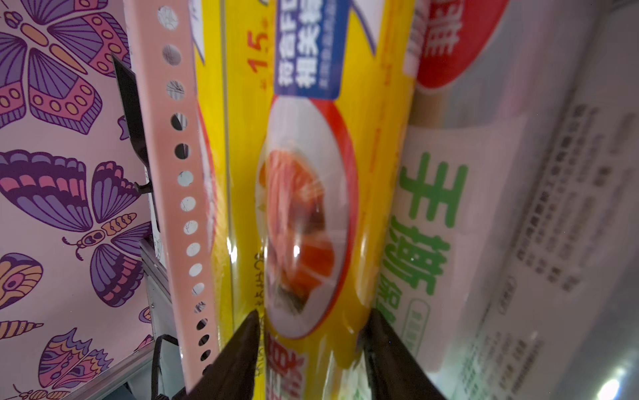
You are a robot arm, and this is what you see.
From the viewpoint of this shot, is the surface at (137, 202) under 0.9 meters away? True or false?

True.

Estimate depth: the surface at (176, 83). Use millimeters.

114

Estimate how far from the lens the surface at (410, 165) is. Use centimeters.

7

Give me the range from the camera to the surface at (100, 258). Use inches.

17

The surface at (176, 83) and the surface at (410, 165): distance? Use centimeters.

12

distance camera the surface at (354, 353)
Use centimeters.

8

